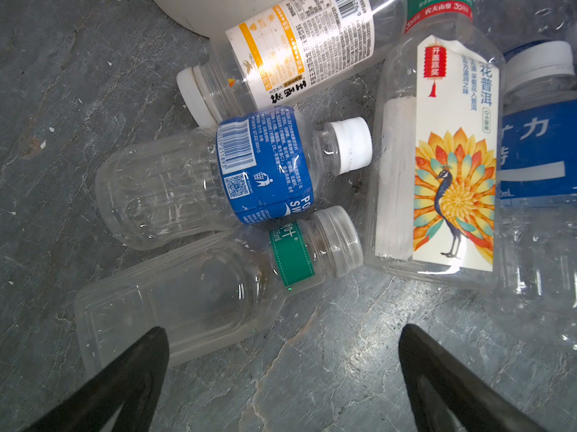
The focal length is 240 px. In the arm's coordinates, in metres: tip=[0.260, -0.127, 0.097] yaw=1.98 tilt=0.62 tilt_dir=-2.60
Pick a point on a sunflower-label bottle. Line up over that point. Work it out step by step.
Sunflower-label bottle: at (432, 185)
Spot straight below the gripper: (293, 296)
Error right in the picture ≈ 0.073 m
Error up in the picture ≈ 0.062 m
Picture right, in the arm's axes = (cos(yaw), sin(yaw)) = (cos(1.98), sin(1.98)) = (-0.398, 0.917)
Picture up, in the arm's axes = (-sin(yaw), cos(yaw)) = (-0.917, -0.398)
Move = error right × picture right + error up × picture up = 0.073 × (-0.398, 0.917) + 0.062 × (-0.917, -0.398) = (-0.086, 0.042) m
New position = tip + move = (0.260, -0.127) + (-0.086, 0.042) = (0.174, -0.085) m
Length of the move = √((-0.086)² + 0.042²) = 0.096 m
Lined up to begin with (within 0.02 m)? 0.096 ≥ 0.02, so no
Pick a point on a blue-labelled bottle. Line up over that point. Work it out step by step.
Blue-labelled bottle: at (201, 180)
Spot straight below the gripper: (293, 296)
Error right in the picture ≈ -0.045 m
Error up in the picture ≈ 0.069 m
Picture right, in the arm's axes = (cos(yaw), sin(yaw)) = (cos(1.98), sin(1.98)) = (-0.398, 0.917)
Picture up, in the arm's axes = (-sin(yaw), cos(yaw)) = (-0.917, -0.398)
Move = error right × picture right + error up × picture up = -0.045 × (-0.398, 0.917) + 0.069 × (-0.917, -0.398) = (-0.045, -0.069) m
New position = tip + move = (0.260, -0.127) + (-0.045, -0.069) = (0.215, -0.196) m
Length of the move = √((-0.045)² + (-0.069)²) = 0.082 m
Lined up to begin with (within 0.02 m)? 0.082 ≥ 0.02, so no
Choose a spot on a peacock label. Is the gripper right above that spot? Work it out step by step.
Peacock label: at (456, 138)
Spot straight below the gripper: (293, 296)
Error right in the picture ≈ 0.086 m
Error up in the picture ≈ 0.084 m
Picture right, in the arm's axes = (cos(yaw), sin(yaw)) = (cos(1.98), sin(1.98)) = (-0.398, 0.917)
Picture up, in the arm's axes = (-sin(yaw), cos(yaw)) = (-0.917, -0.398)
Move = error right × picture right + error up × picture up = 0.086 × (-0.398, 0.917) + 0.084 × (-0.917, -0.398) = (-0.111, 0.045) m
New position = tip + move = (0.260, -0.127) + (-0.111, 0.045) = (0.149, -0.082) m
Length of the move = √((-0.111)² + 0.045²) = 0.120 m
Lined up (within 0.02 m)? 0.120 ≥ 0.02, so no
